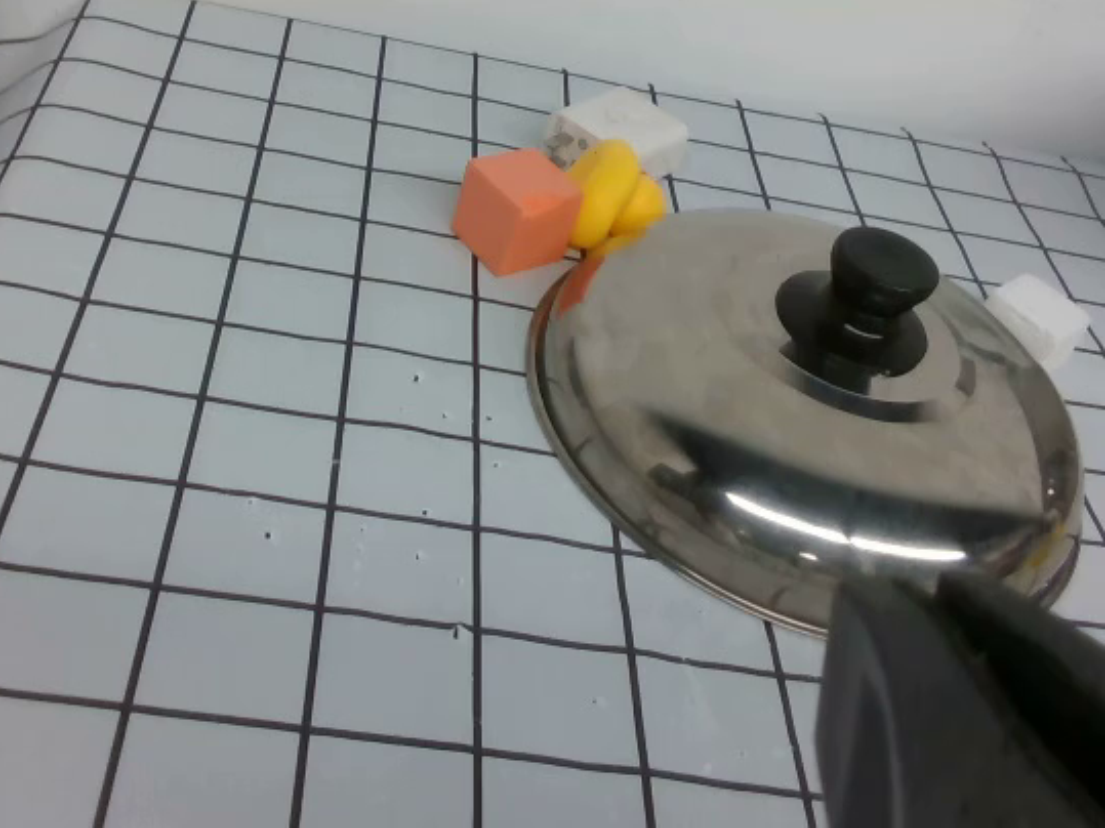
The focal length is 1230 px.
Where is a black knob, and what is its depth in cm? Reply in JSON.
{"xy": [884, 273], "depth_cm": 43.6}
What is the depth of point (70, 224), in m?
0.499
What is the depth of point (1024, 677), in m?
0.092
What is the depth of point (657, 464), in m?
0.423
